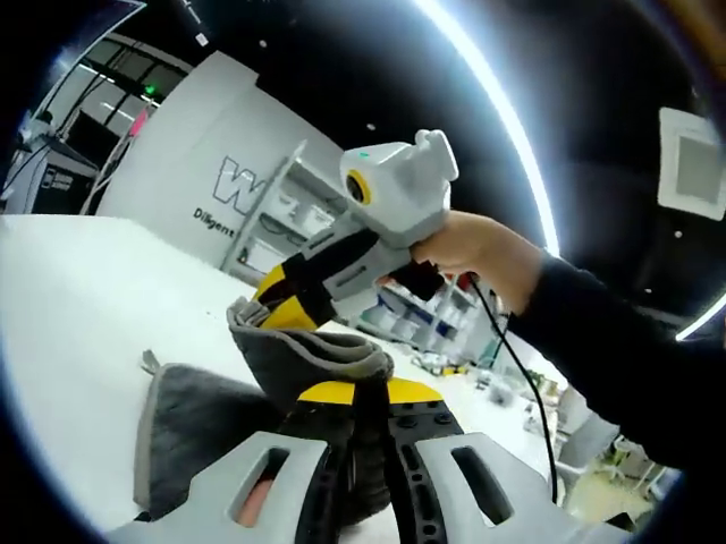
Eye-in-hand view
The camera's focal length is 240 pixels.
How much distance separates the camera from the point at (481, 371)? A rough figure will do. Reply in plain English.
Along the camera's viewing axis, the point at (481, 371) is 1.3 m out.
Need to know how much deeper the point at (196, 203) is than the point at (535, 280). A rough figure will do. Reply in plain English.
The additional distance from the camera to the point at (196, 203), beyond the point at (535, 280), is 1.8 m.
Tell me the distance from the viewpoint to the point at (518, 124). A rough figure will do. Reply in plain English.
The point at (518, 124) is at a depth of 1.3 m.
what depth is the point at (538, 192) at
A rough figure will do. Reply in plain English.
The distance between the camera and the point at (538, 192) comes out to 1.9 m.
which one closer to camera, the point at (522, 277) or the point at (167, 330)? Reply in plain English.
Comparing how far the point at (522, 277) and the point at (167, 330) are from the camera, the nearer is the point at (522, 277).
